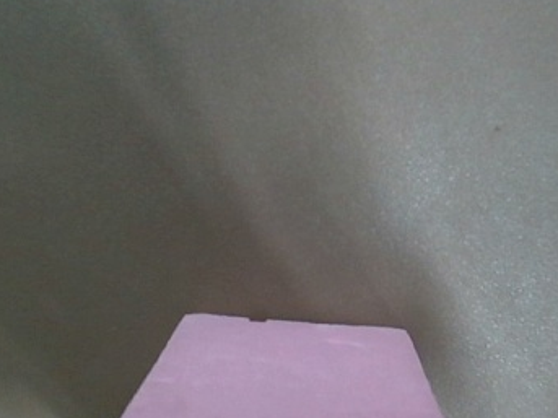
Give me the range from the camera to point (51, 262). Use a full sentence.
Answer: Seen from the camera, point (51, 262) lies at a depth of 16.6 cm.
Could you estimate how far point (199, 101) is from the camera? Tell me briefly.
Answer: The camera's distance to point (199, 101) comes out to 15.9 cm.
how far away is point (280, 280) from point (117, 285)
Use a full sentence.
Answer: The direct distance between point (117, 285) and point (280, 280) works out to 4.2 cm.
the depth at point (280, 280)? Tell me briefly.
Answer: The range from the camera to point (280, 280) is 16.4 cm.
